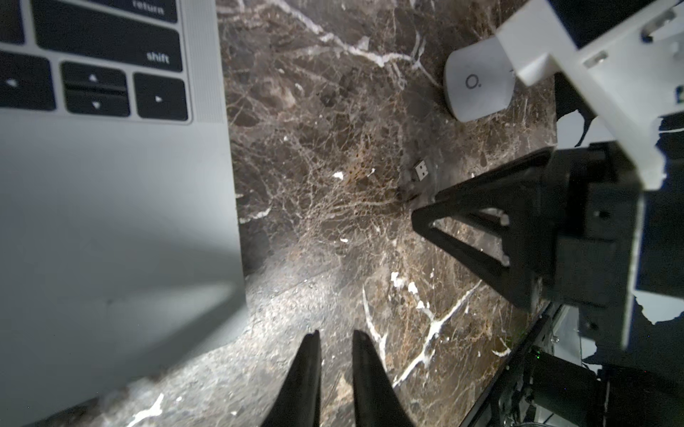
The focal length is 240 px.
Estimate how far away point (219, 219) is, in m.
0.109
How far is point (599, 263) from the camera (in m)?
0.084
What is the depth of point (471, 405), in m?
0.262
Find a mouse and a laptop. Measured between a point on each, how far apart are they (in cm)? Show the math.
Mouse: pixel (478, 84), depth ≈ 20.9 cm
Laptop: pixel (111, 184), depth ≈ 8.9 cm
Offset across the image ≈ 22.8 cm
Depth offset = 20.9 − 8.9 = 12.0 cm
Total distance = √(offset across the image² + depth offset²) = √(22.8² + 12.0²) = 25.8 cm
